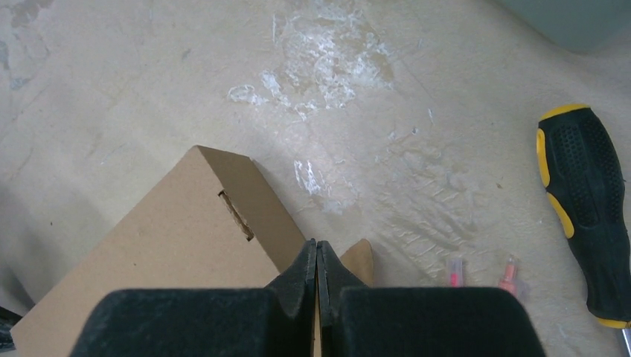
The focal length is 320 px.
Question: Say which is nearer to the lens: pixel x=387, y=162 or the screwdriver @ x=580, y=216.
Answer: The screwdriver @ x=580, y=216

Question: How far back from the lens is pixel x=596, y=32?
Answer: 142 mm

Question: How far is pixel x=206, y=17 from me, looking through this camera?
Answer: 243 mm

Question: What distance separates pixel x=434, y=198 from the camera?
Answer: 184 mm

